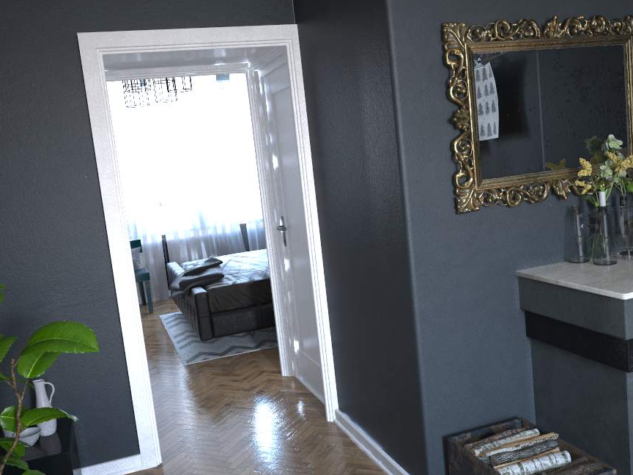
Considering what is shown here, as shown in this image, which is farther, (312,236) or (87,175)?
(312,236)

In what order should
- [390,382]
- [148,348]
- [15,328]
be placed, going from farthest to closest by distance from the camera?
[148,348] → [15,328] → [390,382]

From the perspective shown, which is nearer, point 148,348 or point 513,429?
point 513,429

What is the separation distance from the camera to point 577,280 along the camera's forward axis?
2533 millimetres

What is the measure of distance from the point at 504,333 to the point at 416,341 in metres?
0.43

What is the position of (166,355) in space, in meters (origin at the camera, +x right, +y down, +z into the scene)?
(-1.29, 1.01, 5.60)

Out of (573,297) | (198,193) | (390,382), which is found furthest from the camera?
(198,193)

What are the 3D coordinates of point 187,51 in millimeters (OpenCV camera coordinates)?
(-747, -1072, 3758)

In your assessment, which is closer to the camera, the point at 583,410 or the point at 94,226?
the point at 583,410

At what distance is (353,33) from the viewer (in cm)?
287

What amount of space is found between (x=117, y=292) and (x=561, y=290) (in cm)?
215

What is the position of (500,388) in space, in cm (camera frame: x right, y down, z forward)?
(81, 67, 286)

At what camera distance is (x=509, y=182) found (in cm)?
275

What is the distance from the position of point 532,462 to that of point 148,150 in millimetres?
6333

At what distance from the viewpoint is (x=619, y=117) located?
292 centimetres

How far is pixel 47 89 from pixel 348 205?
1584 millimetres

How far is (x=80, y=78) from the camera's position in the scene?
10.6 ft

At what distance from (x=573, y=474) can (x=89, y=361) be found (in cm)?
236

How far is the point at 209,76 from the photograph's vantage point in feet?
25.9

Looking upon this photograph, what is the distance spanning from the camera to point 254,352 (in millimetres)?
5380

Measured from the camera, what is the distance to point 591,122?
2.88 metres

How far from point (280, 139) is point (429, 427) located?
220cm

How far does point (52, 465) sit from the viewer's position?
2849 millimetres
